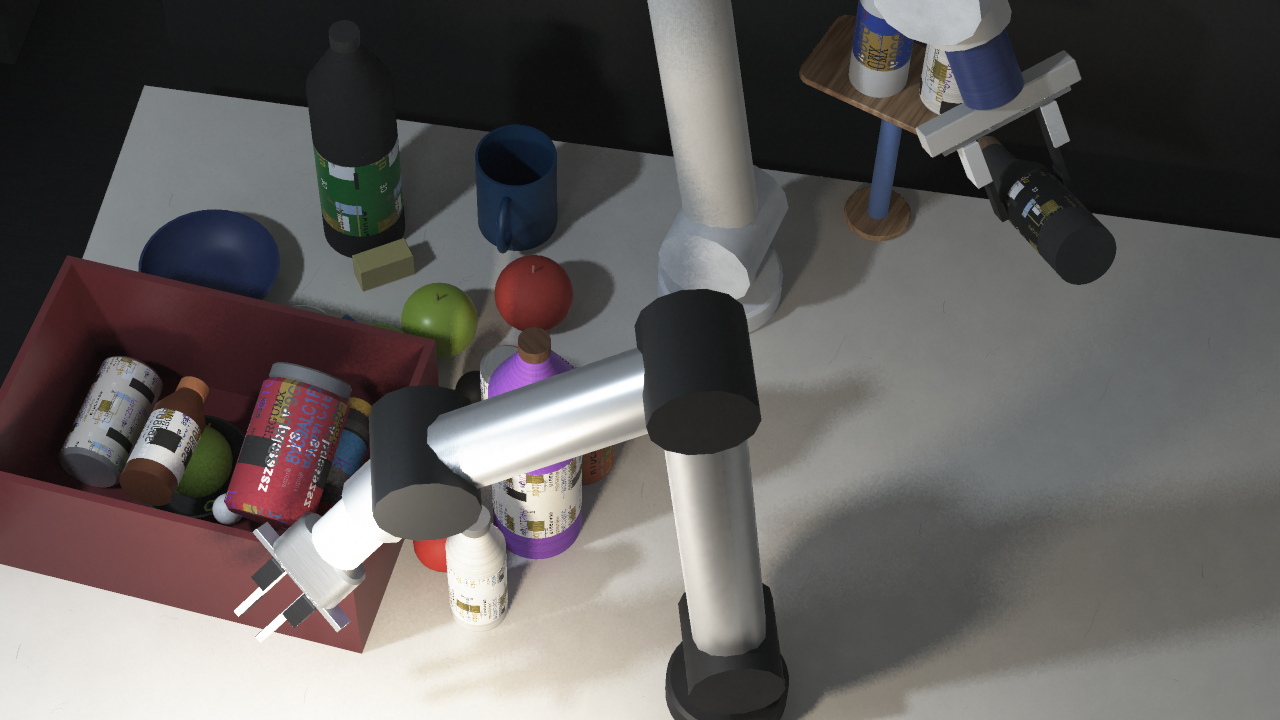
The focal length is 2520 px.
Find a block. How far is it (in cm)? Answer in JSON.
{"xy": [383, 264], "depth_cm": 265.6}
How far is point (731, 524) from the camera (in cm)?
209.3
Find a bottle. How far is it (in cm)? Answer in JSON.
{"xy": [355, 144], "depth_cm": 254.6}
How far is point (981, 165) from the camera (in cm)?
232.4
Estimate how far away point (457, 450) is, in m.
2.03
